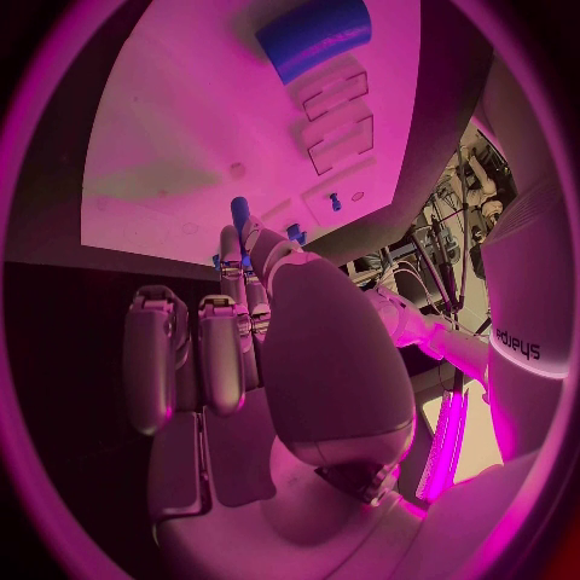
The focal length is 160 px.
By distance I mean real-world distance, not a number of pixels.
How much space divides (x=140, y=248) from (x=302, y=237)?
275 mm

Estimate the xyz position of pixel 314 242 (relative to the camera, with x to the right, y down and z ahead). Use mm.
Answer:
(71, -93, 387)

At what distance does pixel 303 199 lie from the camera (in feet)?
0.721

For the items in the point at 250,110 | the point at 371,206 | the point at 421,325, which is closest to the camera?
the point at 250,110

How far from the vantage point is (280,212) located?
0.748 ft

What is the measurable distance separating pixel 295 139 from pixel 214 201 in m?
0.106

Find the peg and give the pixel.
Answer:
(241, 214)

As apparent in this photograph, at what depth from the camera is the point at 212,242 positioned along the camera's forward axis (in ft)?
0.810

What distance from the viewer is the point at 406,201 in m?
0.301

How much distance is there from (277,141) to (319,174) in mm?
52

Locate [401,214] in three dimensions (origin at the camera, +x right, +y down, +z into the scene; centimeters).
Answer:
(32.2, -16.7, 36.5)

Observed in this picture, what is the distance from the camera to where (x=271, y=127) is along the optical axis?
0.376 feet

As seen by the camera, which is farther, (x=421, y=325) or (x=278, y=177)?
(x=421, y=325)

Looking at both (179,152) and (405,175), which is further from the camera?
(405,175)

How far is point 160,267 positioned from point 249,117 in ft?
0.932

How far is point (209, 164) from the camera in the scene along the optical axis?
0.415 ft

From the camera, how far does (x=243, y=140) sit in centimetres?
11.8

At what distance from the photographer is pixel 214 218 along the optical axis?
198 millimetres
